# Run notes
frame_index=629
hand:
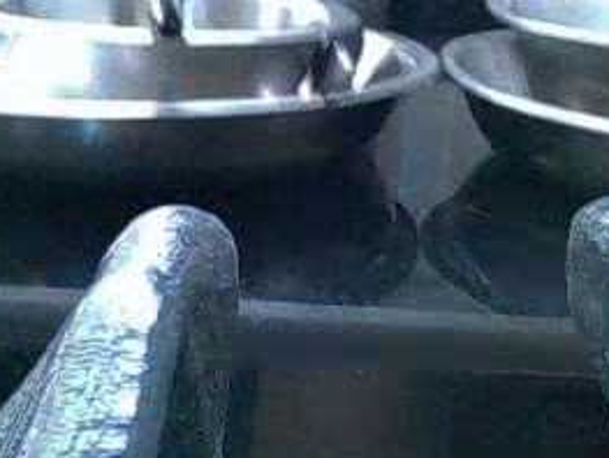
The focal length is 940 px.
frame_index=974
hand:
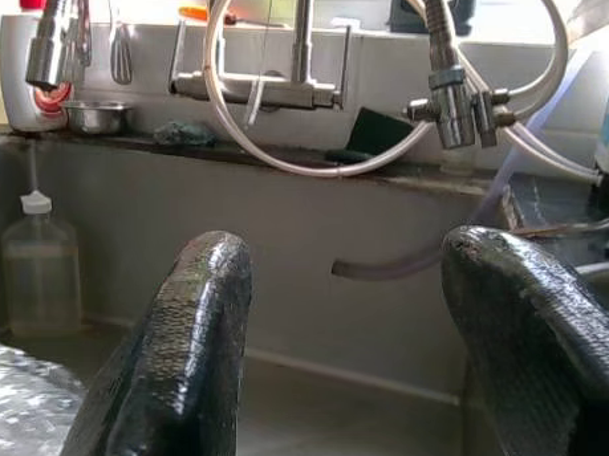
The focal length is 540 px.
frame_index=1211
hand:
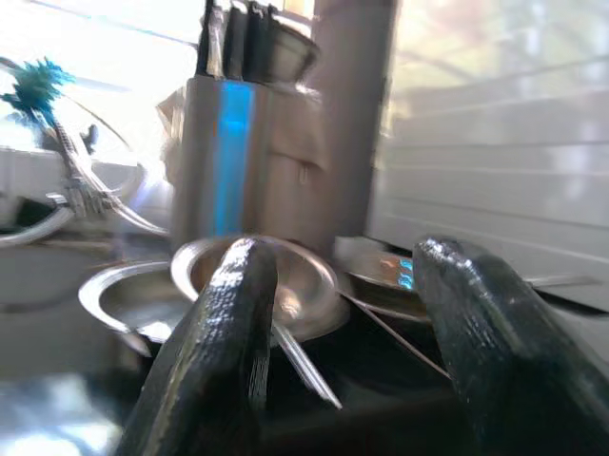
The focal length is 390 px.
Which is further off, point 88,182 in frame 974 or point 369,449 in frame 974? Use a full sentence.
From the camera's viewpoint, the farther of point 88,182 in frame 974 and point 369,449 in frame 974 is point 88,182 in frame 974.
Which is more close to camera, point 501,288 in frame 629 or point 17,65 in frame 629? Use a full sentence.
Point 501,288 in frame 629 and point 17,65 in frame 629 differ in depth, and the closer of them is point 501,288 in frame 629.
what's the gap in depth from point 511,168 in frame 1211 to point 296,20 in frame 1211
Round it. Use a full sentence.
The depth of point 296,20 in frame 1211 exceeds that of point 511,168 in frame 1211 by 13 in.
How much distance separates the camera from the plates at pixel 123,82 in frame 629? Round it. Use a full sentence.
The image puts the plates at pixel 123,82 in frame 629 at a depth of 10 in.
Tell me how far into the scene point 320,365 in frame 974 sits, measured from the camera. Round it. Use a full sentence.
Relative to the camera, point 320,365 in frame 974 sits at a depth of 22 in.
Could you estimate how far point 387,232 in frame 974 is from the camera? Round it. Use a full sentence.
Measured from the camera, point 387,232 in frame 974 is 20 in away.
